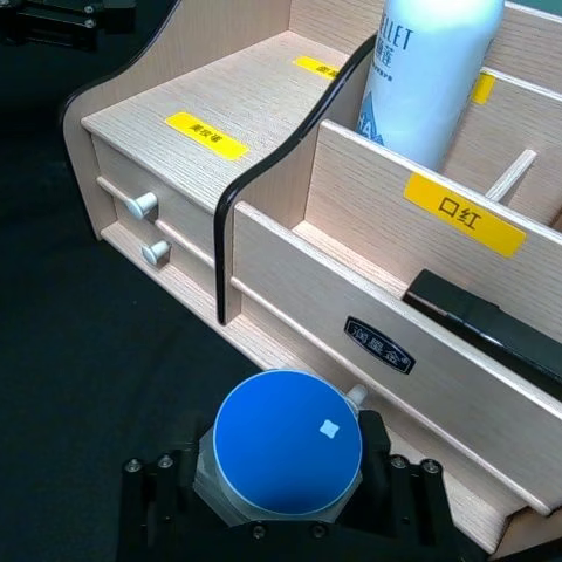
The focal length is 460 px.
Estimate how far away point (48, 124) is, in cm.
38.4
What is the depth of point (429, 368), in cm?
16.5
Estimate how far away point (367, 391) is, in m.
0.210
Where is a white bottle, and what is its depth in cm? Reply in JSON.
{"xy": [432, 41], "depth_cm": 16.7}
